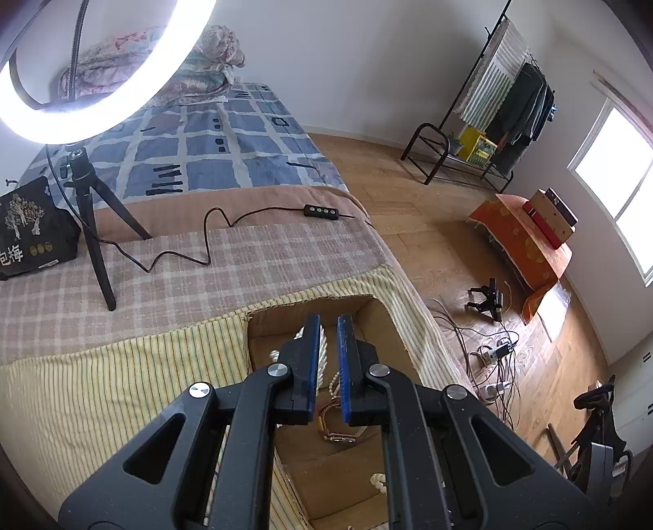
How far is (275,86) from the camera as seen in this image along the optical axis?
118.8 cm

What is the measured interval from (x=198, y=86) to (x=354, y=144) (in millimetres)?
1181

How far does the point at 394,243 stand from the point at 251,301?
2.727 ft

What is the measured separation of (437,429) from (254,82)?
153.8 centimetres

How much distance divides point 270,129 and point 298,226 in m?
0.48

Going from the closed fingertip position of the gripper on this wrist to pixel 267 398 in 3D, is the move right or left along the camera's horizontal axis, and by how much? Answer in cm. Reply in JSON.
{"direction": "left", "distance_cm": 1.7}

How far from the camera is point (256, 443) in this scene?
4.6 cm

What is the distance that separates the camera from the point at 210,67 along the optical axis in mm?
620

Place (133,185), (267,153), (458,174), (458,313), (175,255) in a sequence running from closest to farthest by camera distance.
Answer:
(175,255), (133,185), (267,153), (458,313), (458,174)

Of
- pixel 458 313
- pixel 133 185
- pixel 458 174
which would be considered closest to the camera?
pixel 133 185

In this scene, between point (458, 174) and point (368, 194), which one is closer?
point (368, 194)

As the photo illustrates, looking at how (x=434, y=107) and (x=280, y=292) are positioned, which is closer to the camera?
(x=280, y=292)

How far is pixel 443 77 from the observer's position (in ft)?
4.66

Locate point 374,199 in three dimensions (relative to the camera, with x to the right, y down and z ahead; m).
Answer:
(0.235, -0.294, 1.231)

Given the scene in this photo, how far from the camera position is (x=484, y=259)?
4.119ft

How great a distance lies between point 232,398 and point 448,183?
2.12 m

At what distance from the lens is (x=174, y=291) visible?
0.938 ft

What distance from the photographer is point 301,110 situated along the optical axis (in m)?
1.38

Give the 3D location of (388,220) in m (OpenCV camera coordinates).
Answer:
(0.285, -0.172, 1.147)

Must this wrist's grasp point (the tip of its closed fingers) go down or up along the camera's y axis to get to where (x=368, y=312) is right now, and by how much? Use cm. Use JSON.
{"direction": "down", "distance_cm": 3.6}

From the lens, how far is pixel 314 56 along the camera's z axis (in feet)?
3.61

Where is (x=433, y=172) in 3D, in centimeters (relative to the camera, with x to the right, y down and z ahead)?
(71.4, -57.8, 153.1)

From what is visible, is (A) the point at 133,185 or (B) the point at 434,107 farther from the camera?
(B) the point at 434,107

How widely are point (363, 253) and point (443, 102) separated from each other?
6.402 feet

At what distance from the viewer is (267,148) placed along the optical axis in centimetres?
62.9

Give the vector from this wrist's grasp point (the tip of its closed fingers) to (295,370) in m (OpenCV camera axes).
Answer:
(-0.011, 0.004, -0.050)

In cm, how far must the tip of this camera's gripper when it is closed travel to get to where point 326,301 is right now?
15.2
